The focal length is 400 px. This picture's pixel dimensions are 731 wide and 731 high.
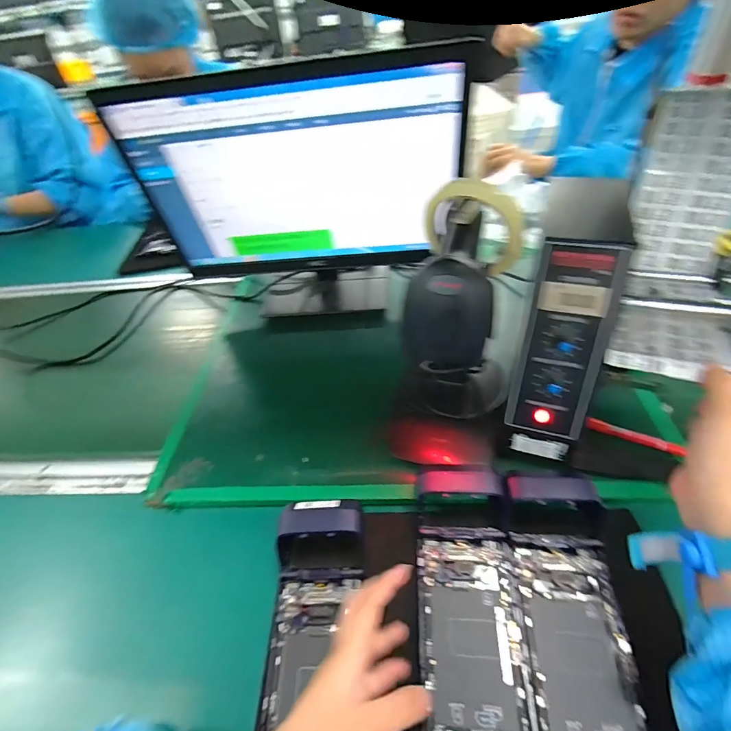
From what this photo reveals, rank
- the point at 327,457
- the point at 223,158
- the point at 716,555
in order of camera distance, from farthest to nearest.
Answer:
the point at 223,158
the point at 327,457
the point at 716,555

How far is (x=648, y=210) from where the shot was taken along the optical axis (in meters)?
0.369

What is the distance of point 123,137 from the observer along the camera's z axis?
1.565ft

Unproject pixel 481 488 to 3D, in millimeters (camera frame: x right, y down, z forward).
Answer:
(108, 115, 368)

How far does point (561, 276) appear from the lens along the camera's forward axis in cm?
33.7

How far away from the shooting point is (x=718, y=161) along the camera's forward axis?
0.344 m

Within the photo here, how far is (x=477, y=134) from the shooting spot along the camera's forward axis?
1.286 m

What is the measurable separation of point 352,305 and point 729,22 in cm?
252.5

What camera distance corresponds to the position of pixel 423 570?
0.359 metres

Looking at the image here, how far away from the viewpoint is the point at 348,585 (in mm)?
358

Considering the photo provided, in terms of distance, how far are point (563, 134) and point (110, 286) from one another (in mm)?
1256

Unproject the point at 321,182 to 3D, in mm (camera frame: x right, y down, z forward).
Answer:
(-68, -287, 619)

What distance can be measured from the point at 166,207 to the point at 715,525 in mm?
690

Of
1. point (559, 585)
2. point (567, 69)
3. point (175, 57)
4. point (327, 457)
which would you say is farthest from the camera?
point (567, 69)

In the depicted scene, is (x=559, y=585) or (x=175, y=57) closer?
(x=559, y=585)

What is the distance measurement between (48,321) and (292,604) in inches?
29.50

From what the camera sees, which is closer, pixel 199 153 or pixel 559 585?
pixel 559 585

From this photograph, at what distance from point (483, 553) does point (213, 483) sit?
0.984 feet

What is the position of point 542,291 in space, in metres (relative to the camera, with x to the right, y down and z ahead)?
(0.152, -0.064, 0.340)

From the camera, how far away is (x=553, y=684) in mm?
297

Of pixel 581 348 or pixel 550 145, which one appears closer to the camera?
pixel 581 348

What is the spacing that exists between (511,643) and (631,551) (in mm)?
119

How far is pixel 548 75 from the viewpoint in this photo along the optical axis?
116.8cm
